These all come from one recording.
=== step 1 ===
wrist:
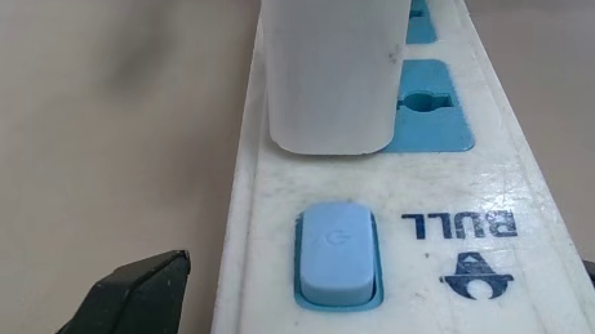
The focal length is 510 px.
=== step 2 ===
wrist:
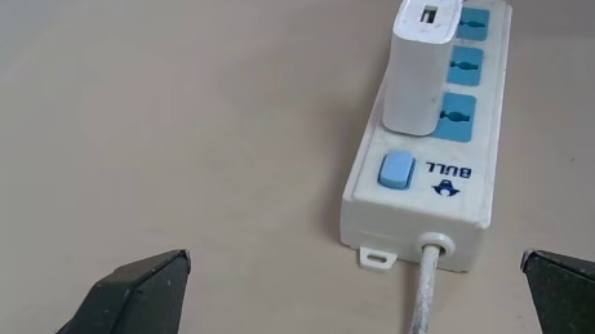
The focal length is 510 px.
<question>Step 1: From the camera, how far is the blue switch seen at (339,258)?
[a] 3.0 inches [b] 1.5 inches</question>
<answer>a</answer>
